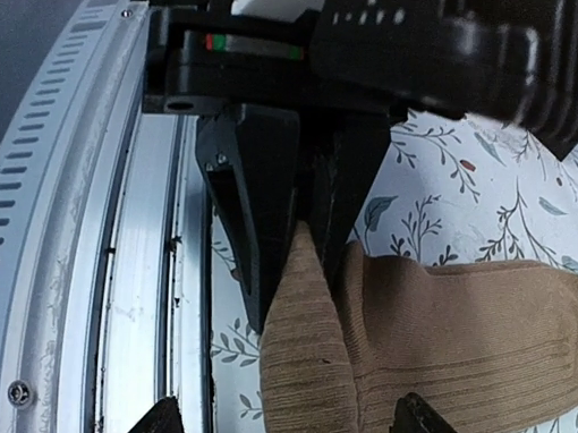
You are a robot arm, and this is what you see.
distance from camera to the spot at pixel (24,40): 23.9 centimeters.
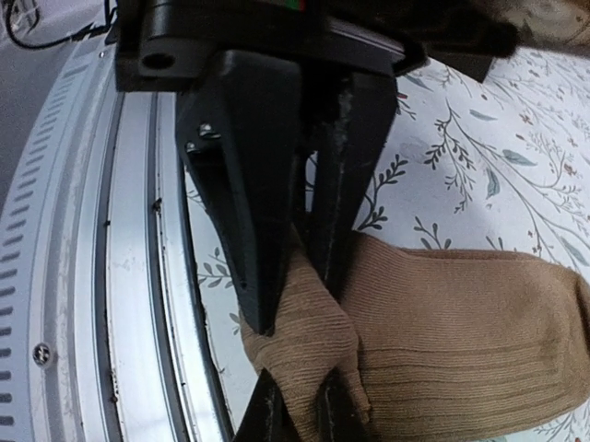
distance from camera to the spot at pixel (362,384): 9.7 centimeters.
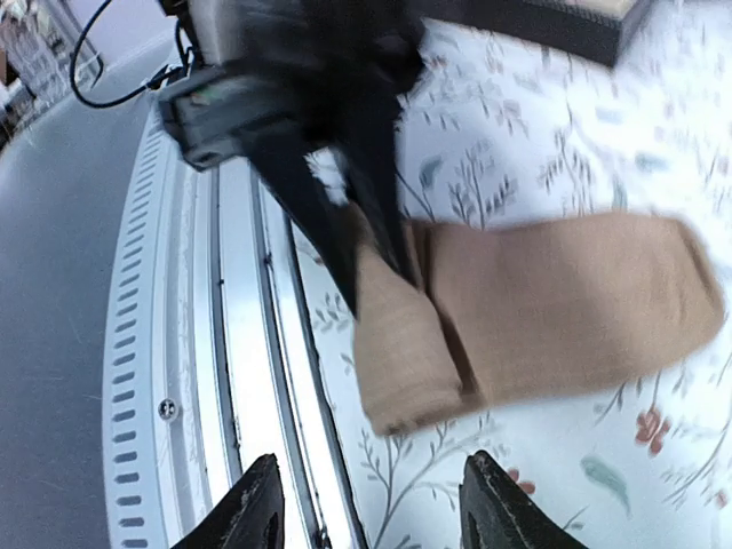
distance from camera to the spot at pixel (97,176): 29.7 centimeters.
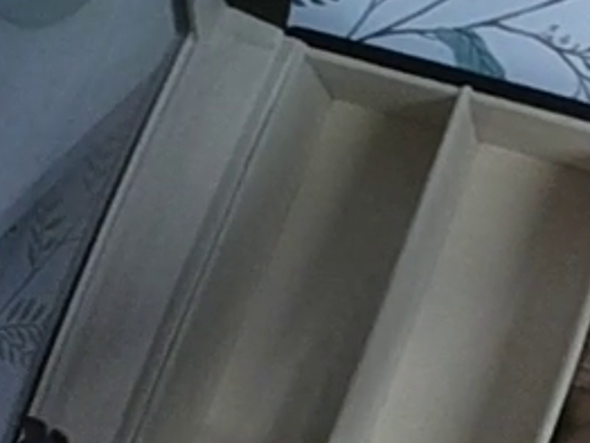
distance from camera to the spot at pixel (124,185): 23.3 centimeters.
